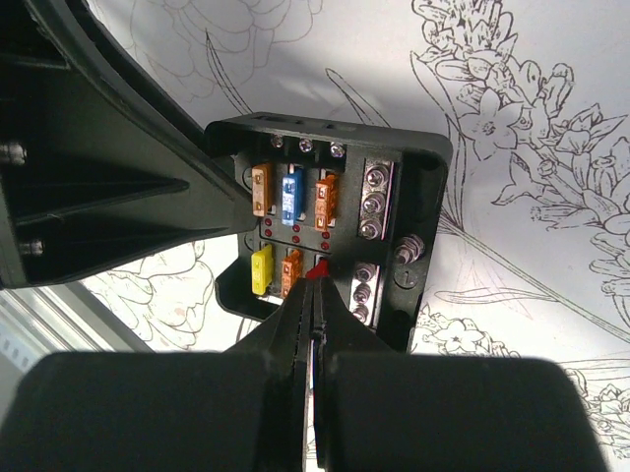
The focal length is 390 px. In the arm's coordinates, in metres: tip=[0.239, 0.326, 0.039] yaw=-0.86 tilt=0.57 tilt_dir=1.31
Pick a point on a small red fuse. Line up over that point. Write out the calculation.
Small red fuse: pixel (317, 267)
Spot straight below the gripper: (333, 246)
Offset right in the picture ~ 0.004 m
Offset up in the picture ~ 0.005 m, ignoring height (the point only appears below the landing spot because of the viewpoint)
Picture right, in the arm's axes = (cos(yaw), sin(yaw)) = (cos(-0.86), sin(-0.86)) = (0.652, -0.758)
Picture up, in the arm's axes = (-sin(yaw), cos(yaw)) = (0.758, 0.652)
Move = offset right * picture right + offset up * picture up = 0.004 * (0.652, -0.758) + 0.005 * (0.758, 0.652) = (0.006, 0.000) m
Goal = tip + move = (0.239, 0.326) + (0.006, 0.000) = (0.245, 0.326) m
Distance to move = sqrt(0.006**2 + 0.000**2) = 0.006 m
Lined up before moving (within 0.02 m)? 0.006 < 0.02, so yes
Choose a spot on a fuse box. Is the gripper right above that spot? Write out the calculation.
Fuse box: pixel (425, 167)
Spot straight below the gripper: (333, 246)
Offset right in the picture ~ 0.040 m
Offset up in the picture ~ 0.047 m
Picture right, in the arm's axes = (cos(yaw), sin(yaw)) = (cos(-0.86), sin(-0.86)) = (0.652, -0.758)
Picture up, in the arm's axes = (-sin(yaw), cos(yaw)) = (0.758, 0.652)
Move = offset right * picture right + offset up * picture up = 0.040 * (0.652, -0.758) + 0.047 * (0.758, 0.652) = (0.062, 0.000) m
Goal = tip + move = (0.239, 0.326) + (0.062, 0.000) = (0.301, 0.326) m
Distance to move = sqrt(0.062**2 + 0.000**2) = 0.062 m
Lined up (within 0.02 m)? 0.062 >= 0.02, so no
